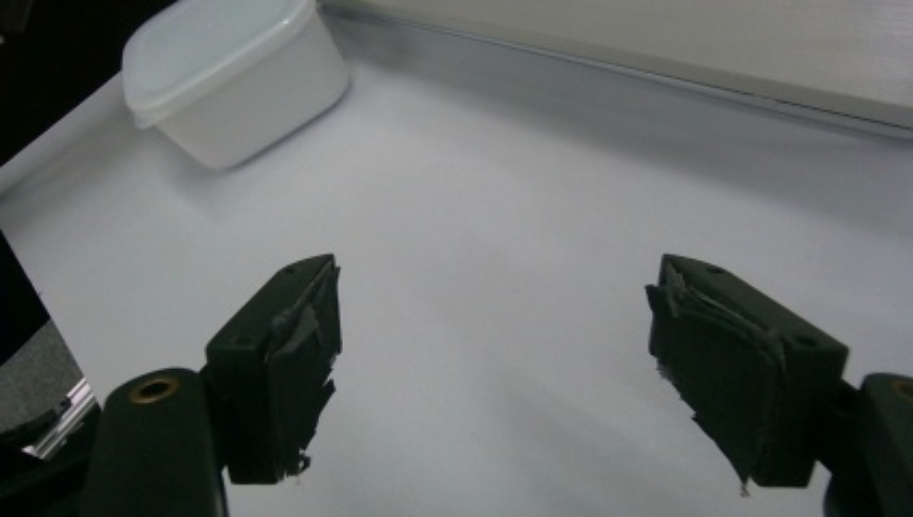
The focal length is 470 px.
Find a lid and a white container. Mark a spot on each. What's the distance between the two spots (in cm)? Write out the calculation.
Lid: pixel (207, 37), depth ≈ 28.1 cm
White container: pixel (235, 70), depth ≈ 26.9 cm
Difference across the image ≈ 3.3 cm
Depth difference = 28.1 - 26.9 = 1.2 cm
Total distance = √(difference across the image² + depth difference²) = √(3.3² + 1.2²) = 3.5 cm
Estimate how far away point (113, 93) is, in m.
0.42
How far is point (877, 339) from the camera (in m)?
0.15
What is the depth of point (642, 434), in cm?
16.1
